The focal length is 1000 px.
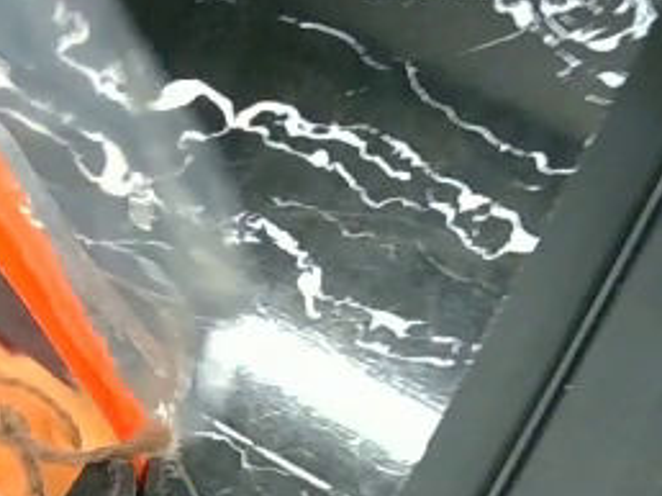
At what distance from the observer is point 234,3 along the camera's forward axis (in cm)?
47.0

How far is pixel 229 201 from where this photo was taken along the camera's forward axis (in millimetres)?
455

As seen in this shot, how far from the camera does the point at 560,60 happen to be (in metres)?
0.483

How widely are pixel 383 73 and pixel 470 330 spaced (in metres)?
0.122

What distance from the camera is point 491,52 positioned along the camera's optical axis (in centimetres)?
47.9

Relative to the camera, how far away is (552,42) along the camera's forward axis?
483 millimetres

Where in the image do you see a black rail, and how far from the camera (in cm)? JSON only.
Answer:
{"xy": [545, 404], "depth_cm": 46.0}

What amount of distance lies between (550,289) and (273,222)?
0.127m

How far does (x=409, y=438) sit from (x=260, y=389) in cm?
6.9

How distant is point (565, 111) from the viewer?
479 millimetres

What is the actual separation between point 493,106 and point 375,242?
81mm

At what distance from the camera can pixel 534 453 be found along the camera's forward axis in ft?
1.484

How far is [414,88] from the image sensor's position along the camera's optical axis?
47.3cm

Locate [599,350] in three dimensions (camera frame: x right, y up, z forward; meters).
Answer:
(0.116, -0.046, 0.463)

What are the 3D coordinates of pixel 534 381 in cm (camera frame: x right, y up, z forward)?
(8.9, -6.0, 46.2)
